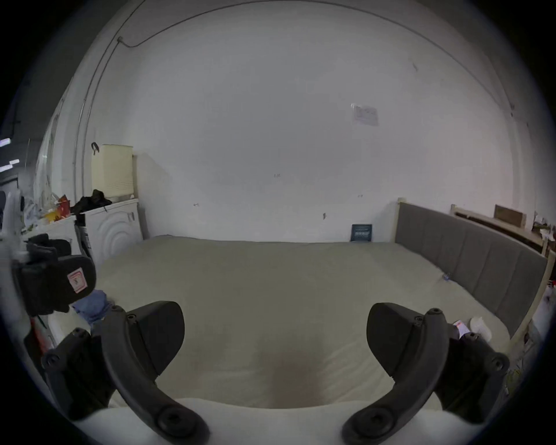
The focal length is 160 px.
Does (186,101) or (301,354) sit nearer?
(301,354)

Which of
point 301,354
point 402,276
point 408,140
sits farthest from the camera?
point 408,140

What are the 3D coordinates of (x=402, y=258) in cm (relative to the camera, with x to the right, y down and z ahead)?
(72.5, 20.7, 76.4)

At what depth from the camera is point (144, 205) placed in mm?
1219

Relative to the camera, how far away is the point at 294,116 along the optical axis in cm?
99.8

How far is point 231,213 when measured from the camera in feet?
3.88

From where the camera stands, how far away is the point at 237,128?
103.8 cm

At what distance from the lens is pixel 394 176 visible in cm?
103.2

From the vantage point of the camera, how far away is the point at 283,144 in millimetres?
1051

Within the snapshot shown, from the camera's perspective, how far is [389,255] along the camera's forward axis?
2.729 feet

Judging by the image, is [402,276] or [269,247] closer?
[402,276]

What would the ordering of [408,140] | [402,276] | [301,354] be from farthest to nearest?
[408,140] > [402,276] > [301,354]

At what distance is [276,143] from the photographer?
105.1 cm

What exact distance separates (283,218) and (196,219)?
2.257 ft

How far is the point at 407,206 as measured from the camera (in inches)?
36.13

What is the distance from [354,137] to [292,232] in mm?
841

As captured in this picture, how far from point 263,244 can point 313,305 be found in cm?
62.9

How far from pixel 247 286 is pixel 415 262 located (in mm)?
886

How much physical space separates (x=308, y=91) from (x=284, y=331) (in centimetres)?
139.5

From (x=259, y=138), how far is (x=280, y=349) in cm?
116.3

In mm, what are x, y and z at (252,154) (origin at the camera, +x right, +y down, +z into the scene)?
(-179, -478, 1077)

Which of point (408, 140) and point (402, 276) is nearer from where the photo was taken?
point (402, 276)

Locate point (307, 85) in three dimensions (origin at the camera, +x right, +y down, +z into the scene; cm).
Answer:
(22.1, -101.7, 92.5)
